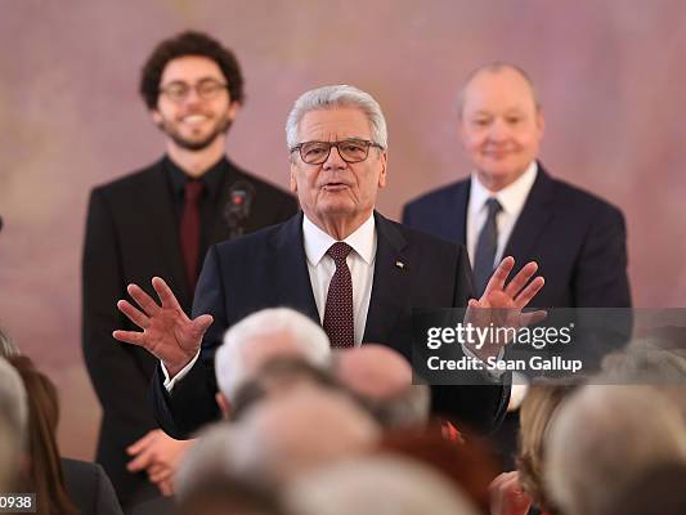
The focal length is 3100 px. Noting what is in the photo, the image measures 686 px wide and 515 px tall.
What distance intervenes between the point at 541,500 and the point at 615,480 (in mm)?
1393

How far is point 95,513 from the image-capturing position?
236 inches

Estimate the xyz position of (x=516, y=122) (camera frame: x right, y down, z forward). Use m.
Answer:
(0.62, -0.48, 11.06)

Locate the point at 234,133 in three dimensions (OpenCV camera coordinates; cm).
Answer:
(-51, -59, 1470)

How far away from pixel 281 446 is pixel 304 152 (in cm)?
345

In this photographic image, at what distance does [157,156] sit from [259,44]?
0.74 meters

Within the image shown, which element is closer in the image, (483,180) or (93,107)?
(483,180)

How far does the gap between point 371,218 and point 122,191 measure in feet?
14.1

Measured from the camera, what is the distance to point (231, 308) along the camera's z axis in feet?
22.4

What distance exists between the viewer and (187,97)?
458 inches

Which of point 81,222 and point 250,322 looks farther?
point 81,222

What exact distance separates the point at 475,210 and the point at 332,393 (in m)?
6.91

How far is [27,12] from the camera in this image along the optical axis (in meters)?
14.4

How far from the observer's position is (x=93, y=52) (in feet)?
47.4

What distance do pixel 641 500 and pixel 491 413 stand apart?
9.61 feet

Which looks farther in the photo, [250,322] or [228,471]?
[250,322]

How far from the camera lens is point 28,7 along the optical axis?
14382mm

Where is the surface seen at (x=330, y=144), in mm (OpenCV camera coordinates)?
(-29, -255, 7008)

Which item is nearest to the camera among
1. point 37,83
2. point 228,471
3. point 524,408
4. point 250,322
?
point 228,471

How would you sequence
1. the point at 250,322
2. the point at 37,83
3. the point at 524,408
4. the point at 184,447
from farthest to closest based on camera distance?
1. the point at 37,83
2. the point at 184,447
3. the point at 524,408
4. the point at 250,322

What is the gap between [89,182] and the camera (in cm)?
1441

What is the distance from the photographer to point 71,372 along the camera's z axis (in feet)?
46.9

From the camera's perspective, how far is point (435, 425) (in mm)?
4613
